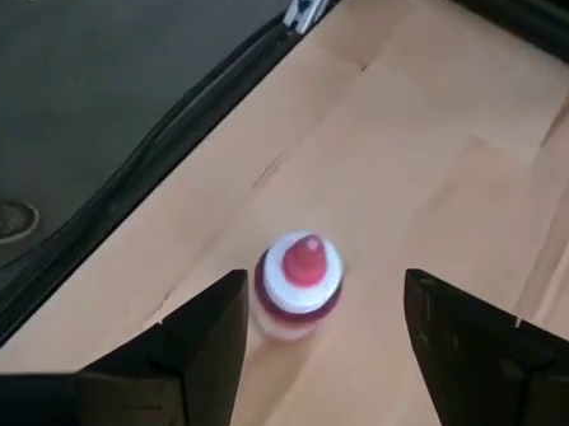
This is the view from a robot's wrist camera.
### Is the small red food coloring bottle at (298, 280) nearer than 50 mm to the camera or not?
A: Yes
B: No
B

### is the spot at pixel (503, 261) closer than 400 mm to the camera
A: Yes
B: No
A

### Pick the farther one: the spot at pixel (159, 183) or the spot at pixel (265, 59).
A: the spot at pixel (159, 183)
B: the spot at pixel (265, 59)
B

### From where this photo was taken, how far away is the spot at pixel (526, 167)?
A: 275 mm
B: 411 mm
A

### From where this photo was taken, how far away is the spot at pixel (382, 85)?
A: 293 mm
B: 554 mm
A

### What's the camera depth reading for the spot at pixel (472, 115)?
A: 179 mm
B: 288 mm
B

